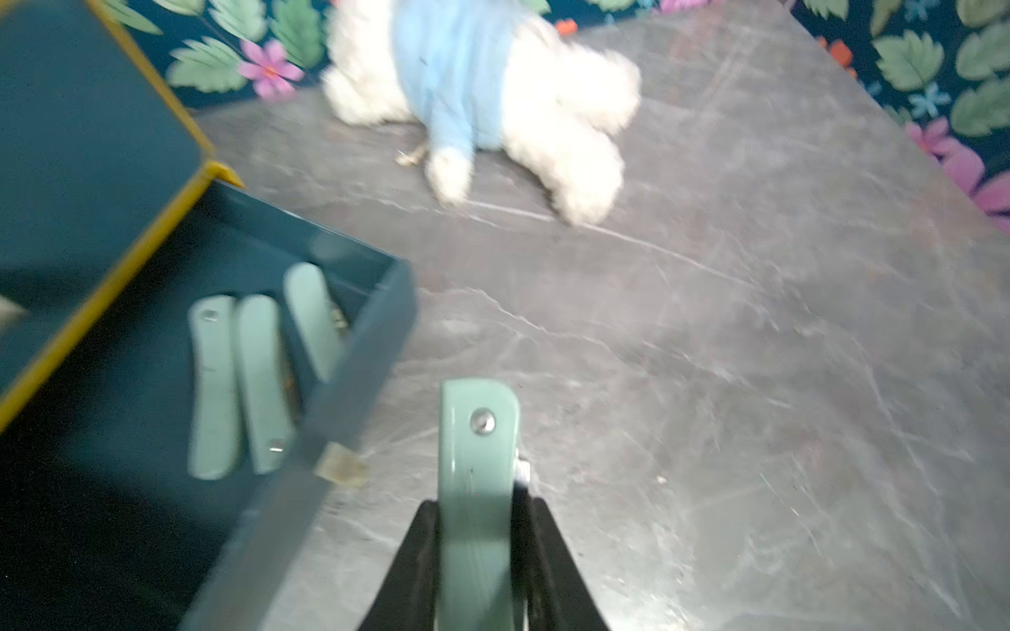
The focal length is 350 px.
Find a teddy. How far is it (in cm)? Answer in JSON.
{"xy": [468, 67], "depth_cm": 29.8}
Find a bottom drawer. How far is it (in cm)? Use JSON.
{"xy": [134, 546], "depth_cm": 17.8}
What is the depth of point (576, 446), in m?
0.28
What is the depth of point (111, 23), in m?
0.13
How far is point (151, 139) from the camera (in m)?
0.15
